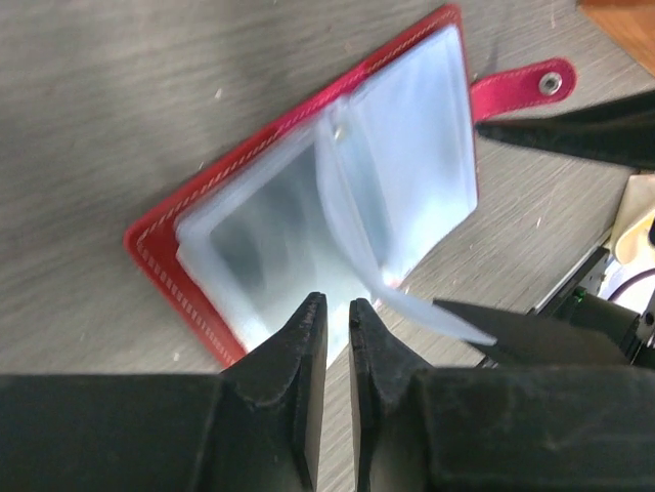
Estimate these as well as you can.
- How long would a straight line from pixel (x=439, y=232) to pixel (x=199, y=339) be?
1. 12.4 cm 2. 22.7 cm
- 1.
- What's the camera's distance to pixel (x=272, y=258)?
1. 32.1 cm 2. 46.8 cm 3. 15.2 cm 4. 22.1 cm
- 3.
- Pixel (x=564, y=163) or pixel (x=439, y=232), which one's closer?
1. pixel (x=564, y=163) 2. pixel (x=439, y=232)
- 2.
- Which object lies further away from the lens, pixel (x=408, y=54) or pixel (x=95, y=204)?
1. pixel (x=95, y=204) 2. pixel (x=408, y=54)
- 2.
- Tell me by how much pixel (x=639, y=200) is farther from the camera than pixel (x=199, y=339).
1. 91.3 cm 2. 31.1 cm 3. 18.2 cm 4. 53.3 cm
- 2.
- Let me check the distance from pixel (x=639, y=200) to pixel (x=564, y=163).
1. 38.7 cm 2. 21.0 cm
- 2.
